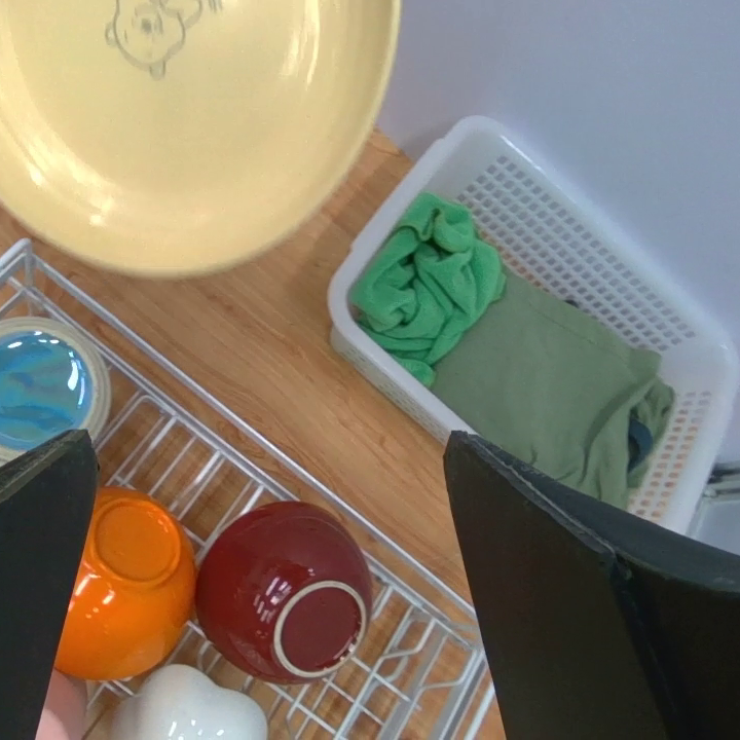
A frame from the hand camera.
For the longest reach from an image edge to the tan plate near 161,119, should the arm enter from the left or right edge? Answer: right
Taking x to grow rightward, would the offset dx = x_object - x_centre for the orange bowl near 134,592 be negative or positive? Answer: negative
